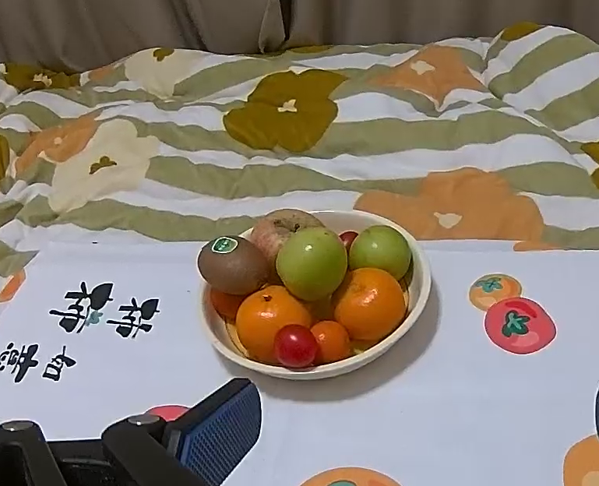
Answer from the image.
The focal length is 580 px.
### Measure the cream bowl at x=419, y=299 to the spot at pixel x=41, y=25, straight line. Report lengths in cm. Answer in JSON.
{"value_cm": 164.8}

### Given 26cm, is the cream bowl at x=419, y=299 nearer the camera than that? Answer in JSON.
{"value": false}

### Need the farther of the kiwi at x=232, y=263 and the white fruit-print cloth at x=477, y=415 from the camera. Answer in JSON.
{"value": "kiwi"}

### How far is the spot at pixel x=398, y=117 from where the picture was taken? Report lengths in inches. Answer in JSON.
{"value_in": 40.3}

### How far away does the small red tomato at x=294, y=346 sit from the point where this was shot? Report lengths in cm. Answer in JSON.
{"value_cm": 41.6}

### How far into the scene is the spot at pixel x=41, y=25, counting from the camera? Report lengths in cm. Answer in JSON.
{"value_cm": 161.4}

